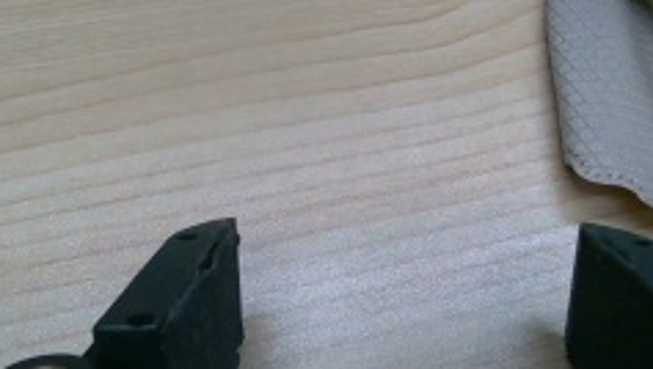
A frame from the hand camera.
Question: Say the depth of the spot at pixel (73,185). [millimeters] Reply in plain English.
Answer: In this image, the depth of the spot at pixel (73,185) is roughly 126 mm.

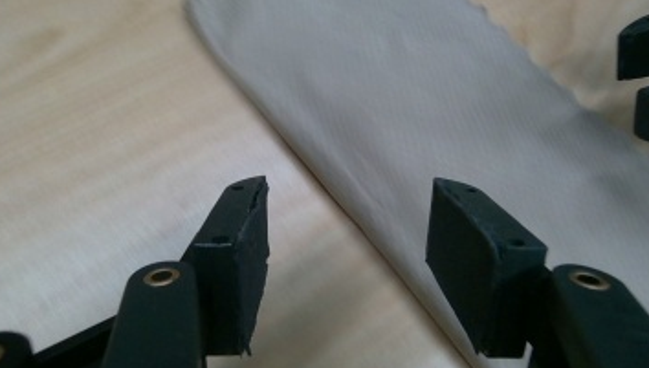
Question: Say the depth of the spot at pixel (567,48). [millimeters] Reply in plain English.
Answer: In this image, the depth of the spot at pixel (567,48) is roughly 197 mm.

